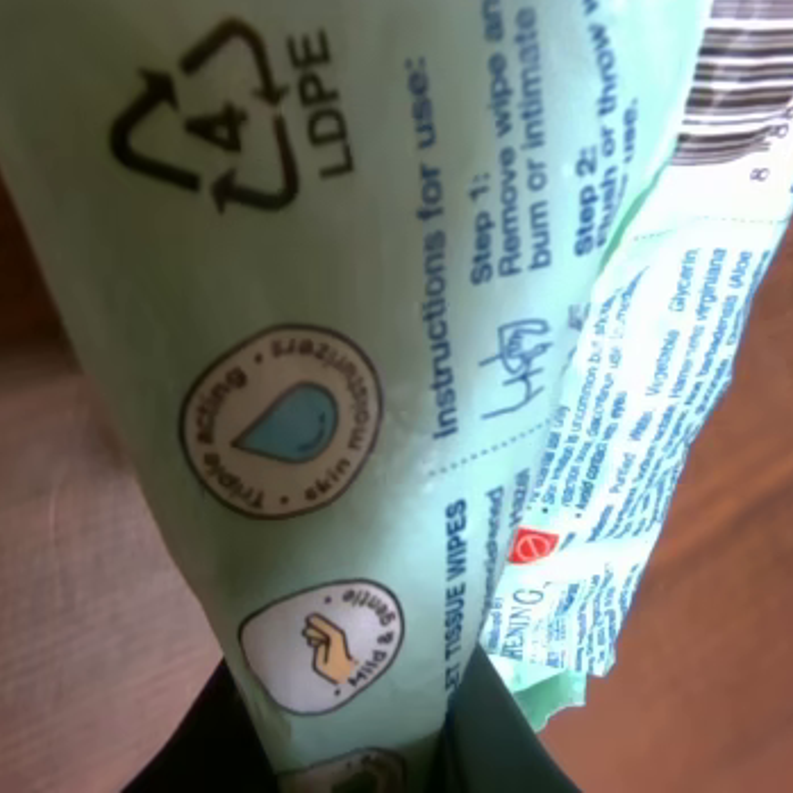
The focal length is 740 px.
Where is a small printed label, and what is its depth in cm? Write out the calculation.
Location: (321, 637)
Endpoints: (258, 679), (398, 608)
Size in the image = √((398 - 258)² + (679 - 608)²) = 157 px
Physical size ≈ 1.3 cm
Depth = focal length × physical size / size in the image = 740 × 1.3 / 157 = 6.1 cm
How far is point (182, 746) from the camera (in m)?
0.061
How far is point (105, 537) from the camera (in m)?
0.130
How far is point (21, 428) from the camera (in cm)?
11.8
